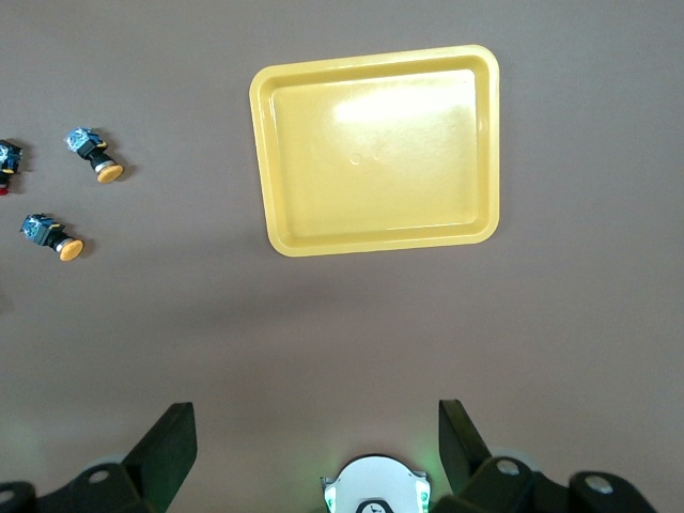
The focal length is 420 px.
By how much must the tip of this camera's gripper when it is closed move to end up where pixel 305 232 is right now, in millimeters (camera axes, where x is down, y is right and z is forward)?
(-99, -49, 470)

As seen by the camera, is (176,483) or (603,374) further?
(603,374)

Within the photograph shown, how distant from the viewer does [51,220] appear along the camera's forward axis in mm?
636

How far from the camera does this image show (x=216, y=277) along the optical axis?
25.85 inches

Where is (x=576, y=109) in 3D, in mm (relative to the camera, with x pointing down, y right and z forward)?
(-205, 320, 566)

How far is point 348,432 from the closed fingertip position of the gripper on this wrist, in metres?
0.60

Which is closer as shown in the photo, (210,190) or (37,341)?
(210,190)

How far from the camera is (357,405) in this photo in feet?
2.30

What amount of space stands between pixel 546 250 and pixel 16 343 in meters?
0.89

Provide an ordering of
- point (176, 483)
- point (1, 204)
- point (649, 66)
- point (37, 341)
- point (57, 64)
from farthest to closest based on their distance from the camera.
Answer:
point (37, 341) > point (1, 204) > point (57, 64) > point (649, 66) > point (176, 483)

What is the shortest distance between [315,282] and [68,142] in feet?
1.34

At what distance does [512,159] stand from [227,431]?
64.7 centimetres

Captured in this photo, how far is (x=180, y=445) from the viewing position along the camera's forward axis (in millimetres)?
136

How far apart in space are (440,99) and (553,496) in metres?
0.56

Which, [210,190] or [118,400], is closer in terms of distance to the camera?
[210,190]

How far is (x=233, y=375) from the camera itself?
0.70 m

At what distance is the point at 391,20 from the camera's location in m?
0.55

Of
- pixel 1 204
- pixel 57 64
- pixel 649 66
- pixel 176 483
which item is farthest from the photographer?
pixel 1 204

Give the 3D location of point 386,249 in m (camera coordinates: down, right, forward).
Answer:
(-0.013, 0.063, 0.629)

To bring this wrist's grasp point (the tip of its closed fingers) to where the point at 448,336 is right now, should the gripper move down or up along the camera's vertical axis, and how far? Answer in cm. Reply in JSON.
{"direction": "down", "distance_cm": 6.5}

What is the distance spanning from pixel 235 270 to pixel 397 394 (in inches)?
13.20

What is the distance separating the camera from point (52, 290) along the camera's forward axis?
677 millimetres

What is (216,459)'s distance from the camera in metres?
0.74

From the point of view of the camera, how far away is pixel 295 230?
63.3cm

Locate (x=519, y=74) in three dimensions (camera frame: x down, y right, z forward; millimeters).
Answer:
(-251, 239, 559)

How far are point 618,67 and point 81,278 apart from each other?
856 millimetres

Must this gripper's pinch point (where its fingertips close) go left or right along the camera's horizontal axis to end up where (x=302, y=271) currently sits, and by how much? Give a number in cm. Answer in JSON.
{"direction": "left", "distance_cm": 5.4}
